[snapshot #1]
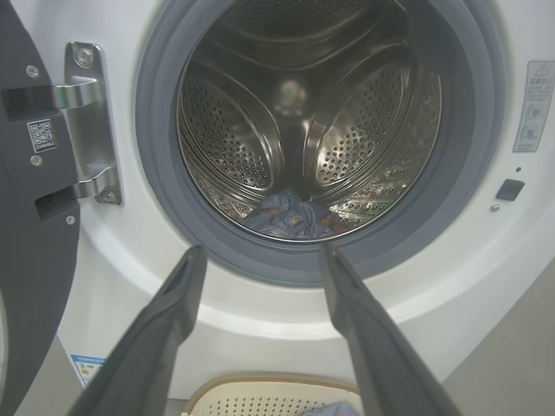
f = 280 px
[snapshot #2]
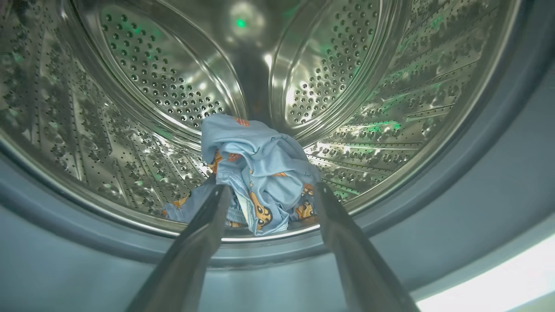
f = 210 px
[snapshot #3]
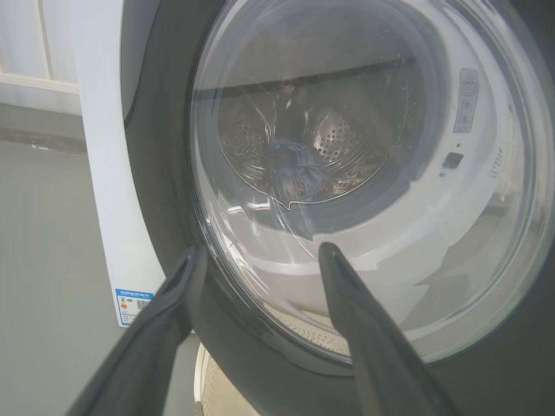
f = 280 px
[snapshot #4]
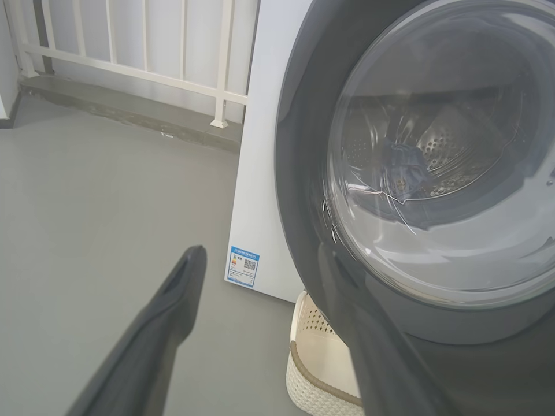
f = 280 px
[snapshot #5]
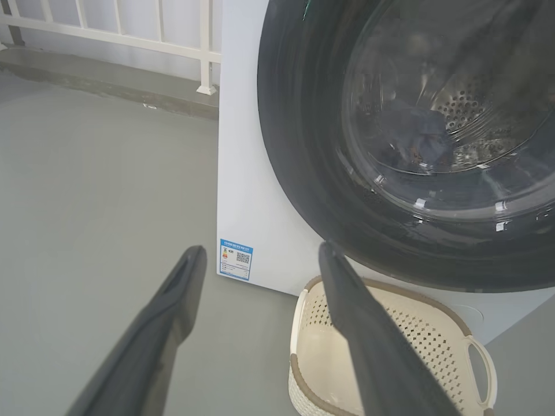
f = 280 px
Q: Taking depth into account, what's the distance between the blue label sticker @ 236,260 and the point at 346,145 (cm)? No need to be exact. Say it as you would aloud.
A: Thirty-two centimetres.
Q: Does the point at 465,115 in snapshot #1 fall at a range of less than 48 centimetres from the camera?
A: Yes.
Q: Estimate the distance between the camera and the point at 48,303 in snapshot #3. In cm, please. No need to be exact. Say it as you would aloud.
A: Fifty-six centimetres.
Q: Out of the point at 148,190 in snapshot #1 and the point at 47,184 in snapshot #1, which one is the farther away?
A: The point at 148,190 in snapshot #1.
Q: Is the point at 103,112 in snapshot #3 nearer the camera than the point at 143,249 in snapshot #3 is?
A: Yes.
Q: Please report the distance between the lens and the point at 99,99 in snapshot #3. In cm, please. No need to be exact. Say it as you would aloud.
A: Thirty-one centimetres.
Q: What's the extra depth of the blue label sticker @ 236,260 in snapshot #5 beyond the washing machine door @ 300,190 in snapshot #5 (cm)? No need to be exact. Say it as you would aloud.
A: Eighteen centimetres.
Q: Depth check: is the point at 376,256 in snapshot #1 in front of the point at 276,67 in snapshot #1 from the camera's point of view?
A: Yes.
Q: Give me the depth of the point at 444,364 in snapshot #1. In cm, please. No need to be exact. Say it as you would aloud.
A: Forty-two centimetres.
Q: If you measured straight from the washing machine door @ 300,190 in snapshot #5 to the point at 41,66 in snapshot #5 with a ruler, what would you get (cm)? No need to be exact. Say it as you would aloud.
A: One hundred forty-one centimetres.
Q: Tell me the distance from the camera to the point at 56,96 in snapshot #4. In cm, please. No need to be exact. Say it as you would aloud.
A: One hundred thirty centimetres.
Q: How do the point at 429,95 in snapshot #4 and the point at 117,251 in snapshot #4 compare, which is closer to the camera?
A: The point at 429,95 in snapshot #4.
